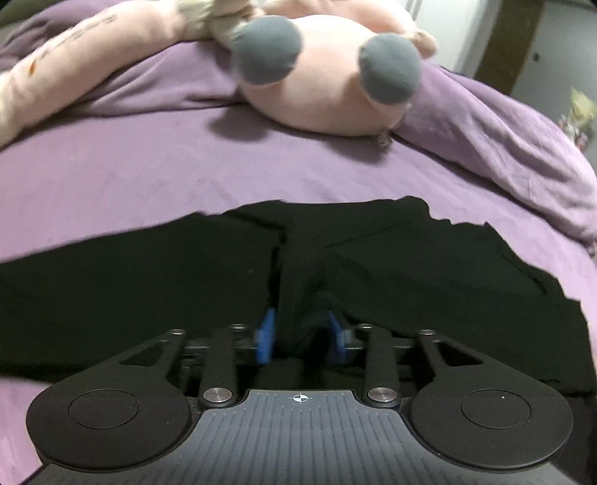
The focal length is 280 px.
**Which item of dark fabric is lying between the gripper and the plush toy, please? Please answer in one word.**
Garment

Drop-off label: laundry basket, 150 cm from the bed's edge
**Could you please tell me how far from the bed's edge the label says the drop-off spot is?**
150 cm

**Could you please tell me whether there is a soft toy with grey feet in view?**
Yes, there is a soft toy with grey feet.

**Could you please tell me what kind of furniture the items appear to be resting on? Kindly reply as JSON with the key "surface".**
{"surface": "bed"}

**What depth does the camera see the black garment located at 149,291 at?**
6.3 inches

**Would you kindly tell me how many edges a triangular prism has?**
Nine edges

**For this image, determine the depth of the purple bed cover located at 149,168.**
10.8 inches

